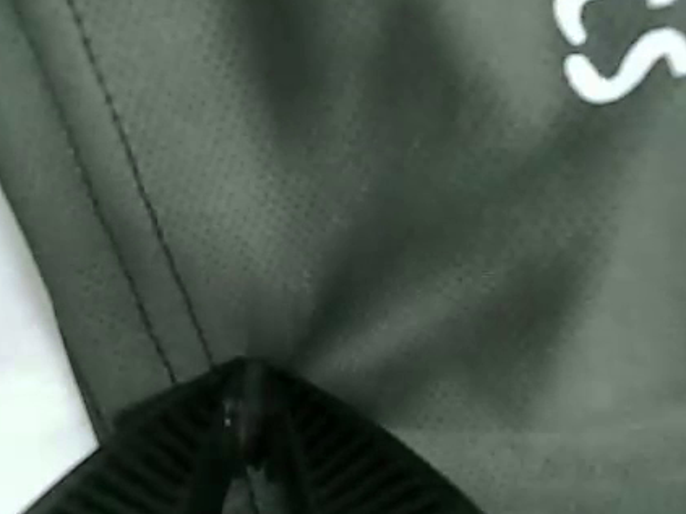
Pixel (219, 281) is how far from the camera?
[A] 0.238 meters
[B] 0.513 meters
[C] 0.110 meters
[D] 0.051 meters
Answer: C
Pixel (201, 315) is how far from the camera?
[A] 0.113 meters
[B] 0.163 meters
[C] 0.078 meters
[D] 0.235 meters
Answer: A
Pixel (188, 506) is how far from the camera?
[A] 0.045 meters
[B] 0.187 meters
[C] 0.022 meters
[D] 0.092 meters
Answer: D
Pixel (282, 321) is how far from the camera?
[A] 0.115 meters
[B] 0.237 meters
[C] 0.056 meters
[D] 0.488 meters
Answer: A
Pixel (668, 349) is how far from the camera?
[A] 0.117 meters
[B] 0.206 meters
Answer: A
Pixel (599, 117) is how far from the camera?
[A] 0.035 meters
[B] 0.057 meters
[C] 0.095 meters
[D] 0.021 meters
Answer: C
